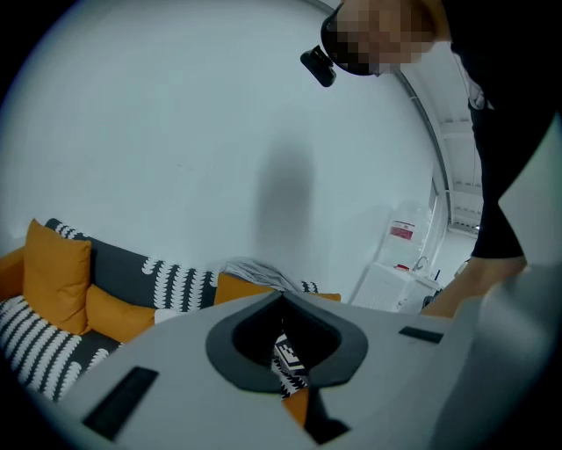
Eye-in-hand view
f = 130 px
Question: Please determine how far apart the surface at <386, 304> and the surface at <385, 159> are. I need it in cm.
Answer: 95.0 cm

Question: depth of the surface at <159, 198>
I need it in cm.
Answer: 36.7 cm

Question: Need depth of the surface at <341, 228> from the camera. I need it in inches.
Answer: 26.5 in

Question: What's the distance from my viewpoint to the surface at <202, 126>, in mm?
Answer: 364 mm

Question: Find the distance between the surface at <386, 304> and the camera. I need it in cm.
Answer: 63.1 cm

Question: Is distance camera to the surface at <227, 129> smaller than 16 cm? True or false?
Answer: False

